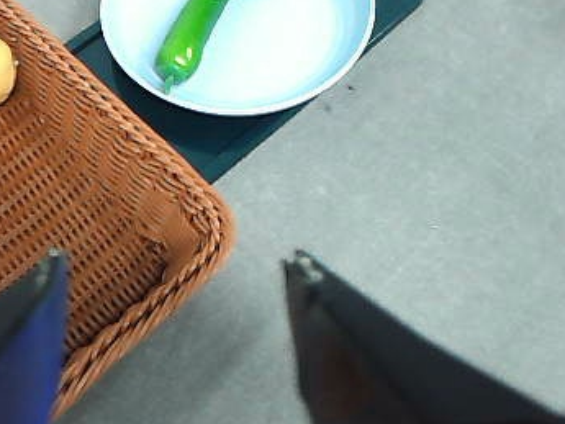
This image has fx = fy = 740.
Shifting the gripper to the camera's right: is that moving closer to the basket weave?
Answer:
no
Rotate the picture 270 degrees clockwise. Does the basket weave end up above or below the green pepper at (177, 59)?
Answer:
below
Would a gripper starting at the left edge of the image have less or more risk of hitting the green pepper at (177, 59) than one at the right edge?
Answer:
more
